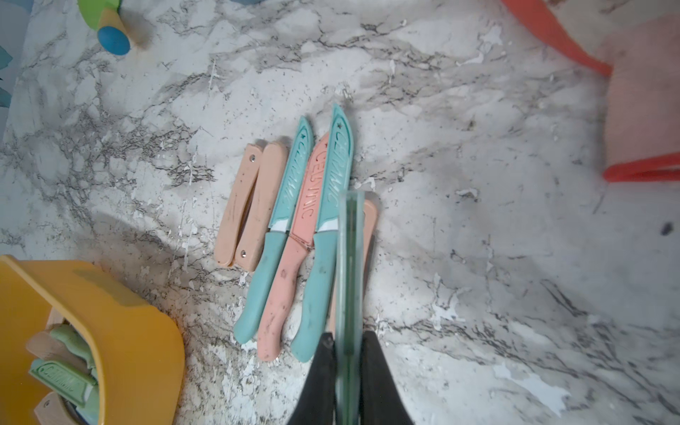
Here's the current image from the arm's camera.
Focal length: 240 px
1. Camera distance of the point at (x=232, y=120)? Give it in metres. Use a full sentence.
The point at (x=232, y=120) lies at roughly 0.221 m from the camera.
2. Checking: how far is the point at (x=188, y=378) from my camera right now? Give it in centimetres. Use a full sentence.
The camera sees the point at (x=188, y=378) at a depth of 21.4 cm.
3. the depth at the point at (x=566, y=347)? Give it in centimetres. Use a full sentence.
From the viewpoint of this photo, the point at (x=566, y=347) is 12.1 cm away.
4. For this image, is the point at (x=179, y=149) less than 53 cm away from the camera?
Yes.
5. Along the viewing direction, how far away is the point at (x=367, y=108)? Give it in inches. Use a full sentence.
From the viewpoint of this photo, the point at (x=367, y=108) is 6.8 in away.
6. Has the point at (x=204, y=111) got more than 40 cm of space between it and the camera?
No.
